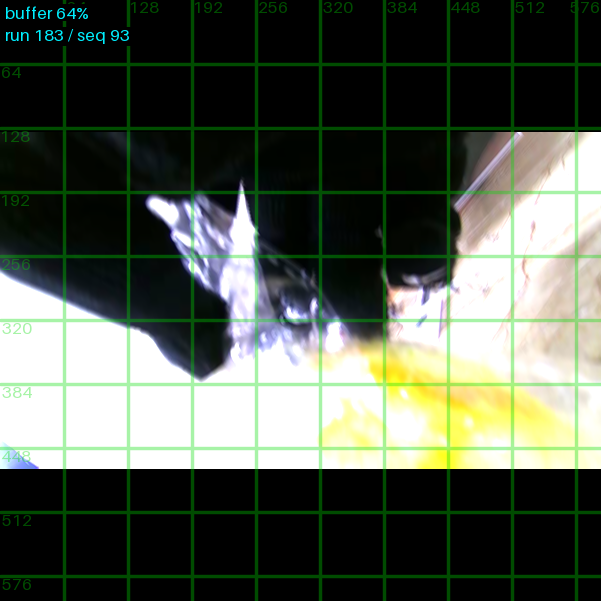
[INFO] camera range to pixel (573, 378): 0.108 m
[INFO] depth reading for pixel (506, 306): 0.177 m
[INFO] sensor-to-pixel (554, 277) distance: 0.154 m
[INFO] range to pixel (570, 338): 0.121 m
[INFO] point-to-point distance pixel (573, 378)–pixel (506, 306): 0.079 m
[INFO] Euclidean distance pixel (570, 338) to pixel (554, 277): 0.053 m
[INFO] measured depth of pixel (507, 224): 0.248 m
